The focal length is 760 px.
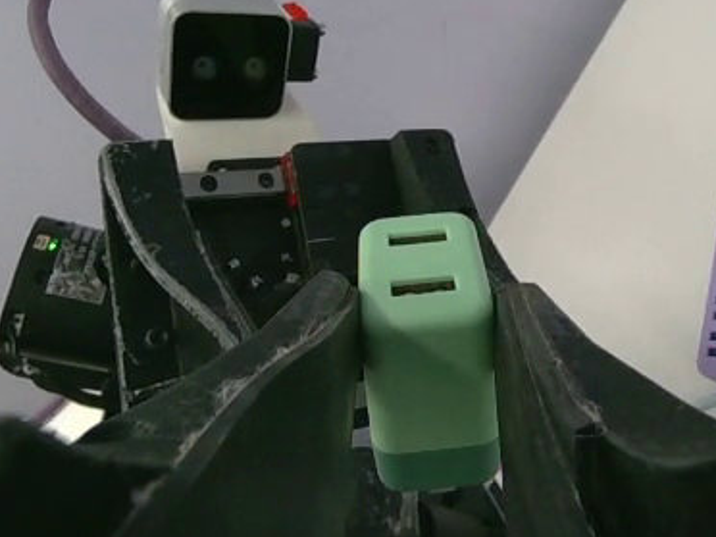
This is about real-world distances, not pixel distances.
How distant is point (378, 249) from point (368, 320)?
3.5cm

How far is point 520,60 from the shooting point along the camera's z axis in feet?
2.331

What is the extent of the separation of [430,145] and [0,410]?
0.588 metres

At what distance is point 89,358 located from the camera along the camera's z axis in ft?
1.032

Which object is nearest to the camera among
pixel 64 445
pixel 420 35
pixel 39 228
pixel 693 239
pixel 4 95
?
pixel 64 445

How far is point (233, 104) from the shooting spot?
0.935 ft

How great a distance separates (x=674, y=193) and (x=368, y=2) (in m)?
0.314

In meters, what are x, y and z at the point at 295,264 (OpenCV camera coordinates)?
(-0.021, -0.002, 0.270)

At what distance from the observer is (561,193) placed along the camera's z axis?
0.639 m

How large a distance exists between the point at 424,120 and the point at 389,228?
57.6 cm

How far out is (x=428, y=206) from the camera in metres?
0.258

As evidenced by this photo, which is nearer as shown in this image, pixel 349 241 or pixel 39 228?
pixel 349 241

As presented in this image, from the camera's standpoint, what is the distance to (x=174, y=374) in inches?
9.07

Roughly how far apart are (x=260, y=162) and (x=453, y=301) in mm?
158

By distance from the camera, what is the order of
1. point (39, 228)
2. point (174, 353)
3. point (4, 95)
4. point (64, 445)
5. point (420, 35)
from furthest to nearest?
point (420, 35), point (4, 95), point (39, 228), point (174, 353), point (64, 445)

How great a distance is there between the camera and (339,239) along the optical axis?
26.3 centimetres

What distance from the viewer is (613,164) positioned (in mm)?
590

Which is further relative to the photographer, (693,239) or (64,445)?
(693,239)

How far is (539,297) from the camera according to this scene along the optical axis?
12.5cm

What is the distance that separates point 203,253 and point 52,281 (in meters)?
0.111

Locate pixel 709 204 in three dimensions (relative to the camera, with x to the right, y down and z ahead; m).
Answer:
(0.238, -0.042, 0.487)

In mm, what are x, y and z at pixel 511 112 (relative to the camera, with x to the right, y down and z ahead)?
(152, -155, 730)

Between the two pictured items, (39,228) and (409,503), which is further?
(409,503)
